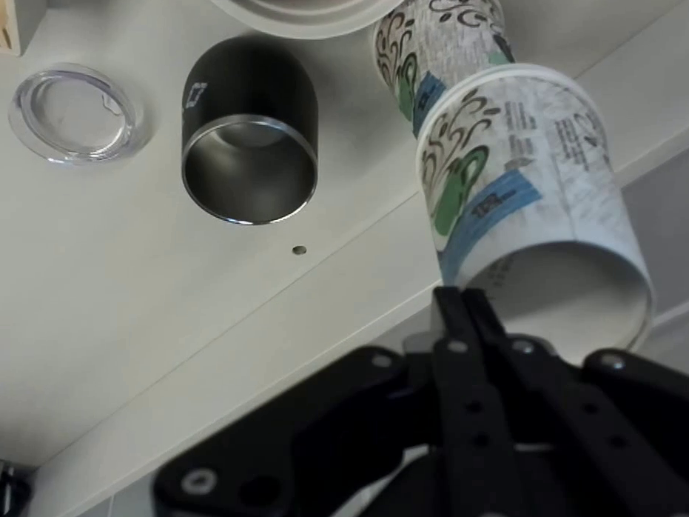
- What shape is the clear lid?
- Round, like a disc.
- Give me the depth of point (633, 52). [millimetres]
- 406 mm
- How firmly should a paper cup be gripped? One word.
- Gently
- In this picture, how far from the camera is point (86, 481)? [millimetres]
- 732 mm
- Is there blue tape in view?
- Yes, on the paper cups.
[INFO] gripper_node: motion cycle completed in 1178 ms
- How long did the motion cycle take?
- The motion cycle took 1178 ms.
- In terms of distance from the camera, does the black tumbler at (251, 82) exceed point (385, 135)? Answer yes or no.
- no
